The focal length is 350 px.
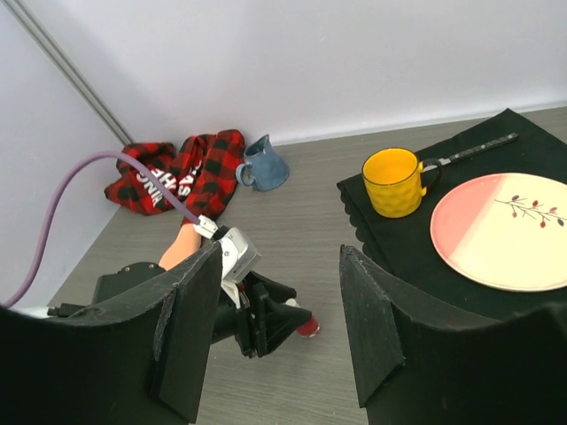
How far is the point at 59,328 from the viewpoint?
44mm

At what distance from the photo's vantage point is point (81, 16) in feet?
2.602

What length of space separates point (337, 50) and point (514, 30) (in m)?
0.304

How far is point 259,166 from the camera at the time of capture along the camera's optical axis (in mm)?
732

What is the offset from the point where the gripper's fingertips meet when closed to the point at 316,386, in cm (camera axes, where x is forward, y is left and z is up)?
(30.2, -4.4, -21.0)

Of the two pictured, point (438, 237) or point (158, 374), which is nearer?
point (158, 374)

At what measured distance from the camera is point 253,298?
0.371m

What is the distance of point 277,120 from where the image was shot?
0.866 meters

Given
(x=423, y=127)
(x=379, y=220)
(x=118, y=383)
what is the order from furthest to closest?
(x=423, y=127) → (x=379, y=220) → (x=118, y=383)

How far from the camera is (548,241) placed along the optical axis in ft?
1.488

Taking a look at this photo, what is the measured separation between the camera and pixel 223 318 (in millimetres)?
369

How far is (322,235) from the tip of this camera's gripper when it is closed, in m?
0.478

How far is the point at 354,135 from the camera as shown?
78.6 cm

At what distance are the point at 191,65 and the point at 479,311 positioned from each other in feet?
2.497

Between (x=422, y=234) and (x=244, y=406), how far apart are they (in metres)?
0.360

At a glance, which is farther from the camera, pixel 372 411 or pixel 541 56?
pixel 541 56

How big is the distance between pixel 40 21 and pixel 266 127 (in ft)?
1.966

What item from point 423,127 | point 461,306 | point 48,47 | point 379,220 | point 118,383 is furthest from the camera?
point 48,47

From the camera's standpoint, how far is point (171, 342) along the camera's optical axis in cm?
8.7

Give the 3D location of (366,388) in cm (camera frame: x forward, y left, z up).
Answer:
(10.2, -2.4, -5.2)

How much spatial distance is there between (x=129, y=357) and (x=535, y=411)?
6.3 cm

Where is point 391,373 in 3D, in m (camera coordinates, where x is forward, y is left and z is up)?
(0.079, -0.024, -0.037)

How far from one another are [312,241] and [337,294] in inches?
4.74

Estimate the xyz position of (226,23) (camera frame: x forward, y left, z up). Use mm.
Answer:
(713, 121, 391)

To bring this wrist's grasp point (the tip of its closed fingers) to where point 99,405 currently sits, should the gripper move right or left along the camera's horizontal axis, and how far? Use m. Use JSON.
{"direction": "left", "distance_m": 0.029}

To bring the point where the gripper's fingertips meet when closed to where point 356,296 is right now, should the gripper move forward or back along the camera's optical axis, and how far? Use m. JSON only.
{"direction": "back", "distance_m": 0.034}

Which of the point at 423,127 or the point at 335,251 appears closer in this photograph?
the point at 335,251
